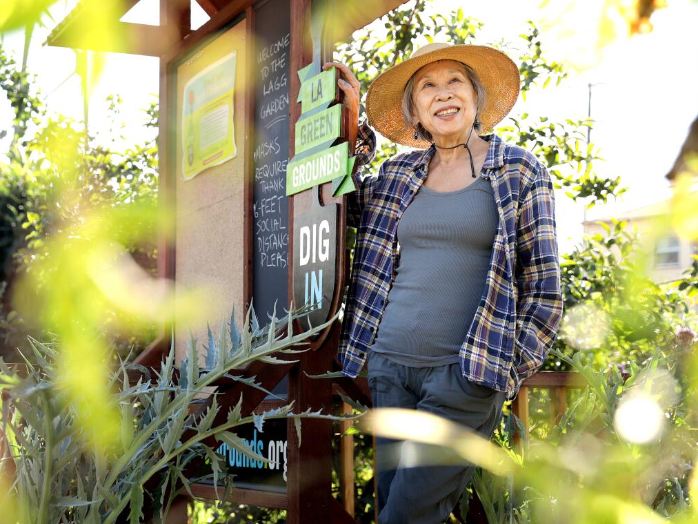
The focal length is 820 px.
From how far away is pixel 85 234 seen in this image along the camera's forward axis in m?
0.70

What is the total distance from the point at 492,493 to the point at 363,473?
172cm

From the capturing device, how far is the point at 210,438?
7.53 feet

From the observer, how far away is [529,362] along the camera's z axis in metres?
2.07

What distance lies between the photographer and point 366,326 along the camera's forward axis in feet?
7.66

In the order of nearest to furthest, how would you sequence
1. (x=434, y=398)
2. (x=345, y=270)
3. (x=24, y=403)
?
(x=24, y=403), (x=434, y=398), (x=345, y=270)

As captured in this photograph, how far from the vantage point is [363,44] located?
4254 mm

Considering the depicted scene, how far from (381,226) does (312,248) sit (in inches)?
11.7

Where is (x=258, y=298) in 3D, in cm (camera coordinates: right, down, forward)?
(-36, 14, 324)

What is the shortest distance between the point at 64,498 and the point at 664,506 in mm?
1713

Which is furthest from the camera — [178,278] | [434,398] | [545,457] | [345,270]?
[178,278]

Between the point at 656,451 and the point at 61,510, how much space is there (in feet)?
4.13

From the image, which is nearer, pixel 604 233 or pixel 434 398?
pixel 434 398

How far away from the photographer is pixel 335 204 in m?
2.46

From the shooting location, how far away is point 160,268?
3909mm

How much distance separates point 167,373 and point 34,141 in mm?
679

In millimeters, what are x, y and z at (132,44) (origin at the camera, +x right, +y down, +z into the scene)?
(-131, -132, 499)

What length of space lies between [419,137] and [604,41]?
2181mm

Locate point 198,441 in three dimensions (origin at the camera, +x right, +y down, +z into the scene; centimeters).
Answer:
(-34, 41, 185)

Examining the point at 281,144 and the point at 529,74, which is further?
the point at 529,74

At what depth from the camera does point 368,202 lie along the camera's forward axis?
2.45 meters

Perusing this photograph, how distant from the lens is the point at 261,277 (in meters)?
3.23
